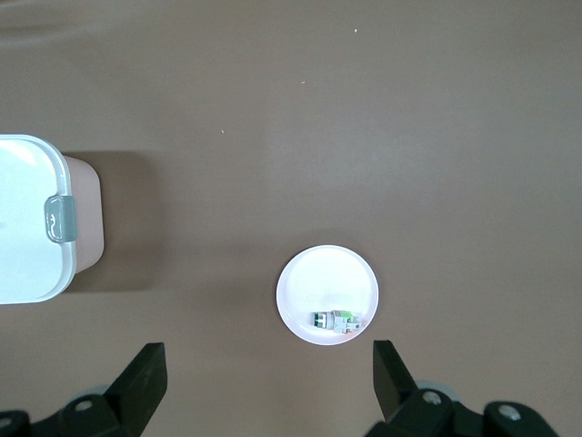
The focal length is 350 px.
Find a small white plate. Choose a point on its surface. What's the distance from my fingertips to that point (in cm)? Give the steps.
Where the fingertips would meet: at (269, 348), depth: about 16.4 cm
Small white plate: at (328, 278), depth: about 64.2 cm
Forward = object depth - fingertip depth = 64.2 - 16.4 = 47.8 cm
Right of the fingertips: about 7.6 cm
Down from the fingertips: about 4.6 cm
Total distance = sqrt(forward^2 + right^2 + down^2) = sqrt(47.8^2 + 7.6^2 + 4.6^2) = 48.6 cm
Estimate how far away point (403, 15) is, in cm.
60.9
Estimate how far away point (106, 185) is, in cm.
63.4
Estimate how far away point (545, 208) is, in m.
0.634
